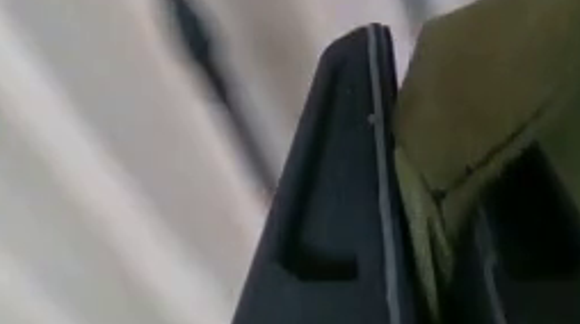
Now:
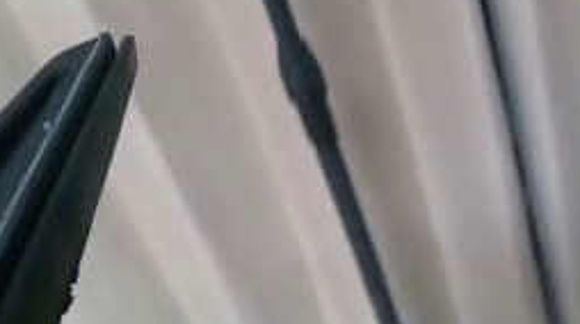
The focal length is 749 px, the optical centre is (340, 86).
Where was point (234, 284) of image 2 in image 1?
[152, 207]
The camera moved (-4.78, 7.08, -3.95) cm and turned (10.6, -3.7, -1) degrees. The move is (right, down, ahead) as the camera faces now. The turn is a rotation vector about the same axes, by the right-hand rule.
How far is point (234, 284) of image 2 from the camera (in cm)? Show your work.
In image 1: (152, 207)
Lens distortion: small
Without the rotation = (152, 207) rotated by (-10.6, 3.7, 1) degrees = (192, 349)
Disparity in y = 349 − 284 = 65 px
Pixels from centre = 349 − 86 = 263 px
Depth = (focal length × move down − pixels from centre × move ahead) ÷ disparity = (749 × 7.08 − 263 × (-3.95)) ÷ 65 = (5302.92 − (-1038.85)) ÷ 65 = 6341.77 ÷ 65 = 97.6 cm
